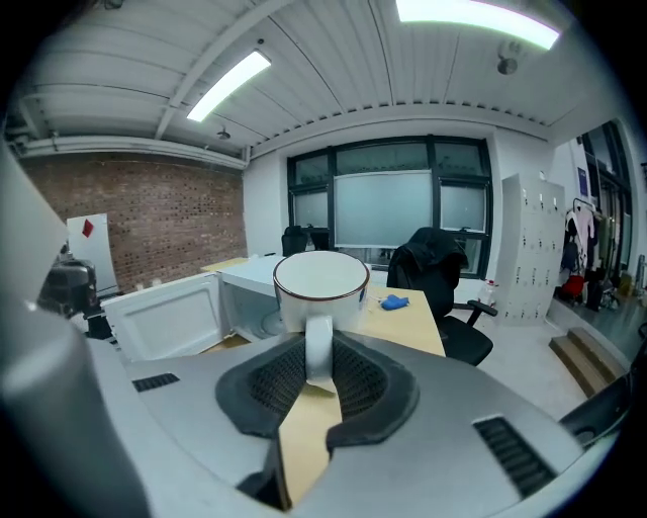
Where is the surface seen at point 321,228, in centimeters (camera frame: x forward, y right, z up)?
(290.6, 4.4, 52.8)

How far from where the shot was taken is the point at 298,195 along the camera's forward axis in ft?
10.028

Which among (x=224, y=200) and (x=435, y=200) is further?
(x=224, y=200)

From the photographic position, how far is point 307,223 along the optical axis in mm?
3084

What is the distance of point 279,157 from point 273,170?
290 millimetres

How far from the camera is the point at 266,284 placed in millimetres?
357

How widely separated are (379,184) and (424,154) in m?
0.927

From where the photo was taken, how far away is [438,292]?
942 mm

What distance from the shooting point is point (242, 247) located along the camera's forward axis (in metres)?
3.463

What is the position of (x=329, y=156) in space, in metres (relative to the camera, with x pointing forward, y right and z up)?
(2.565, 0.176, 1.852)

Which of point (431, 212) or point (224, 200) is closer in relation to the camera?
point (431, 212)

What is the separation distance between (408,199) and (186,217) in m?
3.882

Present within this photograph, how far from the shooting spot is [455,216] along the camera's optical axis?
1.891 metres

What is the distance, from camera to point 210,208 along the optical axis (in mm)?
2656

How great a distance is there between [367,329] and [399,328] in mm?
131

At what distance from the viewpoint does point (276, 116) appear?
1.903 meters

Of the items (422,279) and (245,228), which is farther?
(245,228)

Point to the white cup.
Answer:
(321, 287)
